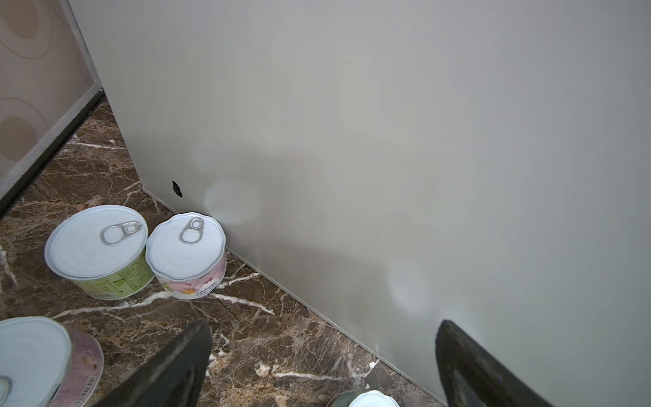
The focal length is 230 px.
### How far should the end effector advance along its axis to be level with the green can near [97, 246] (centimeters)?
12cm

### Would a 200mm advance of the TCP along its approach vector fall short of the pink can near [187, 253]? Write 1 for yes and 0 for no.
0

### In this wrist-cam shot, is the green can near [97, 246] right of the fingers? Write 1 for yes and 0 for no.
0

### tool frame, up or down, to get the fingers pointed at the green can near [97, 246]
down

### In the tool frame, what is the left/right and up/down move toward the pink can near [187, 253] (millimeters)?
left 140mm and down 64mm

